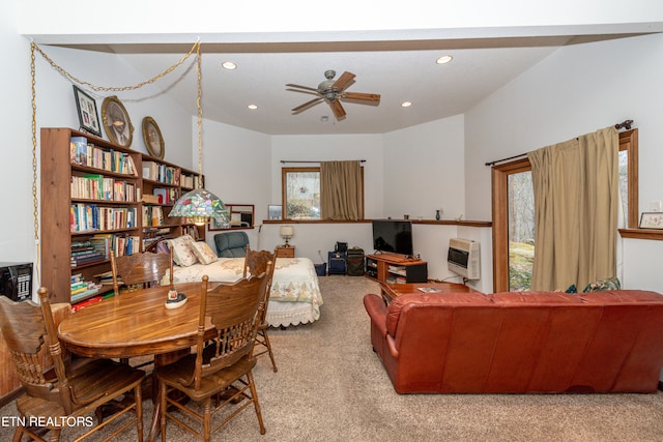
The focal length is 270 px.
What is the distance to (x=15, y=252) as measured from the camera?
6.73 ft

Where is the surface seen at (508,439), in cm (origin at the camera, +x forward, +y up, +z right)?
(156, -128, 104)

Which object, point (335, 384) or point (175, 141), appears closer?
point (335, 384)

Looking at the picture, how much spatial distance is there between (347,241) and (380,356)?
11.4 ft

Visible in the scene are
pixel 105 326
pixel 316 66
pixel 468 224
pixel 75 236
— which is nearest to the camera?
pixel 105 326

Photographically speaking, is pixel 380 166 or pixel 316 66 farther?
pixel 380 166

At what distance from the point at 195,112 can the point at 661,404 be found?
614 cm

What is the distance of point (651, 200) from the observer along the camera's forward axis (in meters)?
2.08

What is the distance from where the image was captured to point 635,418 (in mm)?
1690

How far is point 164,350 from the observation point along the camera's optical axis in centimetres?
133

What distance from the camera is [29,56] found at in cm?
214

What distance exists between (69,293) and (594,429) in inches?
154

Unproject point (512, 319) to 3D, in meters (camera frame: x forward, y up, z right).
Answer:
(1.63, -0.60, 1.11)

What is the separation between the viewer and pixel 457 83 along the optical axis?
3494 mm

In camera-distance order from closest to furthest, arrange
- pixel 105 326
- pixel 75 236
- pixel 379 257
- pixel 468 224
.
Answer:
pixel 105 326 → pixel 75 236 → pixel 468 224 → pixel 379 257

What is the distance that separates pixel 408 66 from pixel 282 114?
2248 mm

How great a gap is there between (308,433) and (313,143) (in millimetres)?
5061

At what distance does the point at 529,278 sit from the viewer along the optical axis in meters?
3.44

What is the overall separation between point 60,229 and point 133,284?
0.74m

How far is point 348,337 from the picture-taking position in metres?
2.84

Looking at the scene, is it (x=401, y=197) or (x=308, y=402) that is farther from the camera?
(x=401, y=197)

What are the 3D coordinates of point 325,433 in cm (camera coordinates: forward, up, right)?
(162, -130, -3)

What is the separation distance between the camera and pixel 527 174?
3.39 metres
